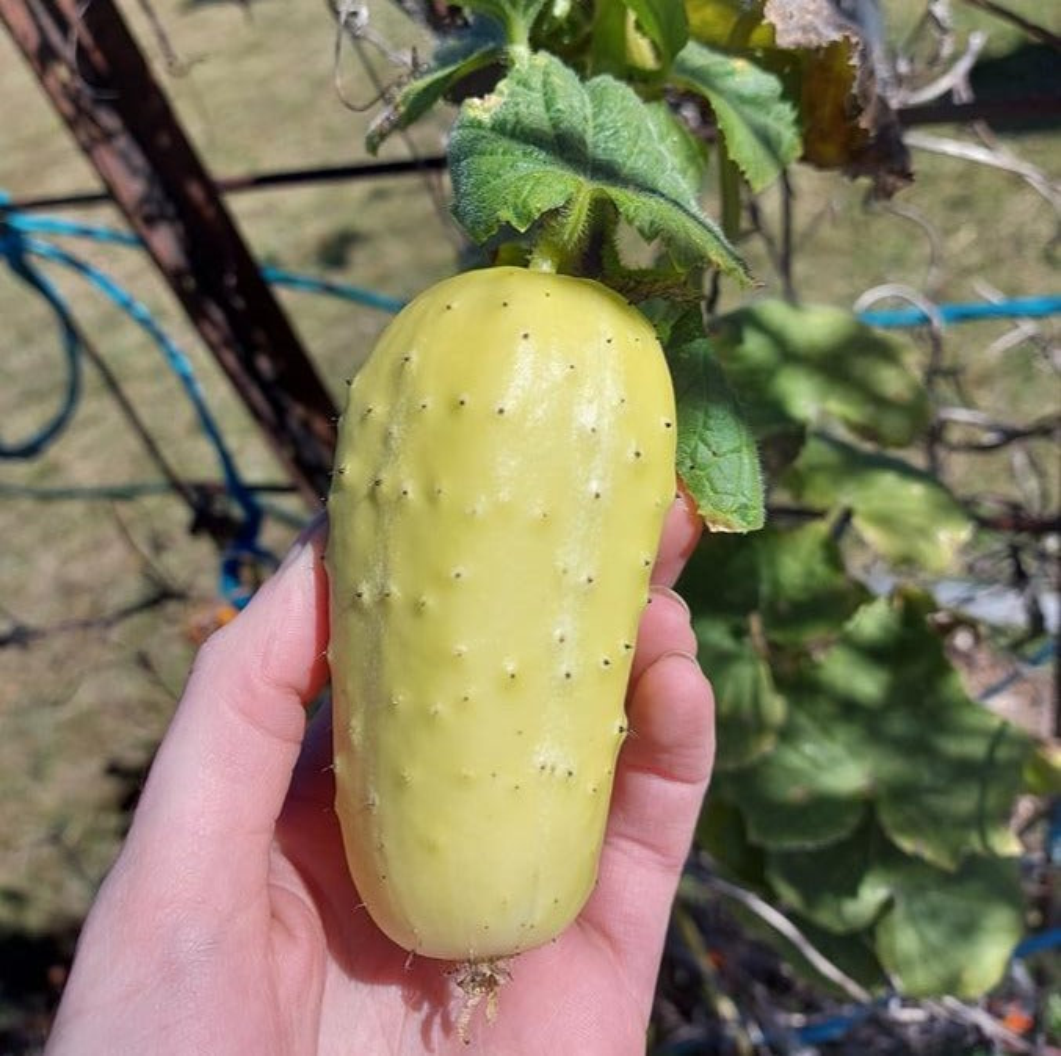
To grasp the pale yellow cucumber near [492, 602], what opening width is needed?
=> My estimate is 5.5 cm.
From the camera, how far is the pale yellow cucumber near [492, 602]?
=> The pale yellow cucumber near [492, 602] sits about 33.3 cm away.
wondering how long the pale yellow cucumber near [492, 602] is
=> around 12.3 cm
